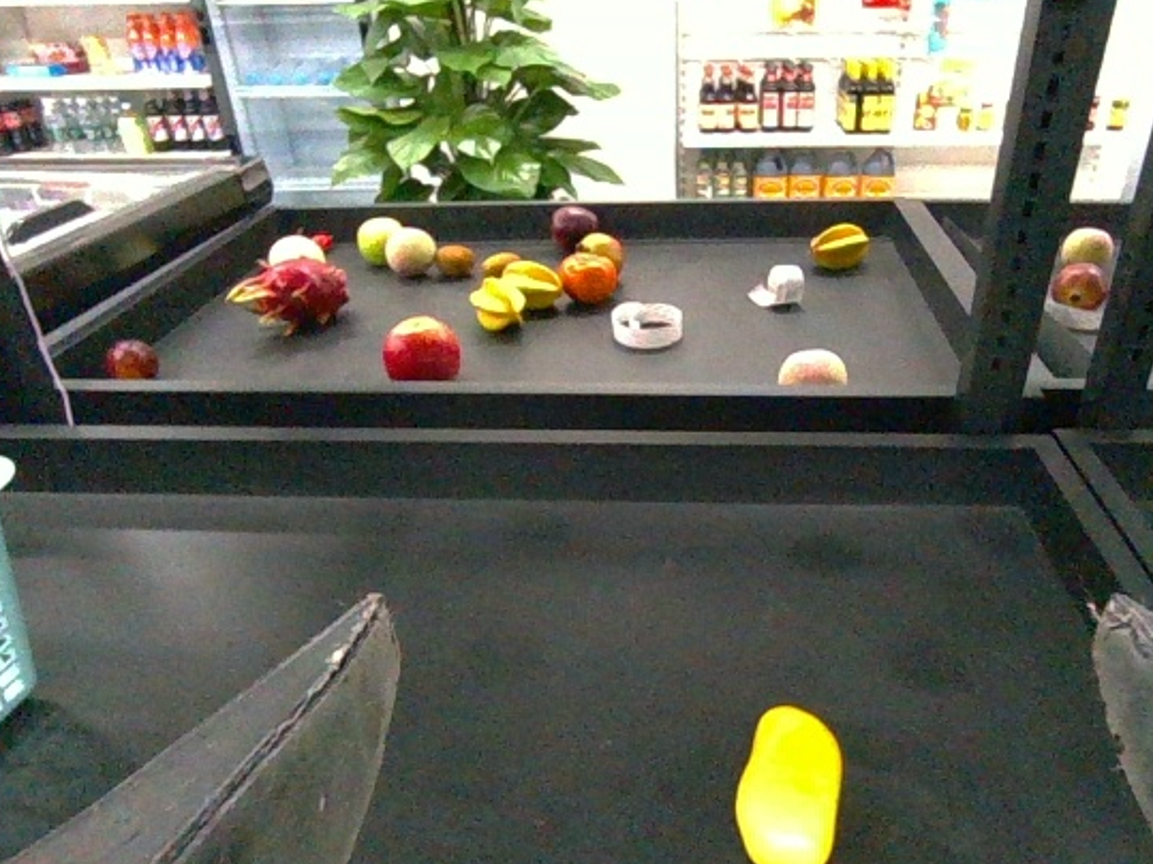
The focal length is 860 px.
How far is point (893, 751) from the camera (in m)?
0.592
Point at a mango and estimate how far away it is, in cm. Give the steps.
Location: (790, 792)
Edge pixels: (736, 788), (840, 800)
Size in the image = √((840 − 736)² + (800 − 788)²) = 105 px
Physical size ≈ 6.3 cm
Distance from the camera = focal length × physical size / size in the image = 860 × 6.3 / 105 = 51.6 cm
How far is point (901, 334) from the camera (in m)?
1.153
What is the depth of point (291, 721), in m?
0.077
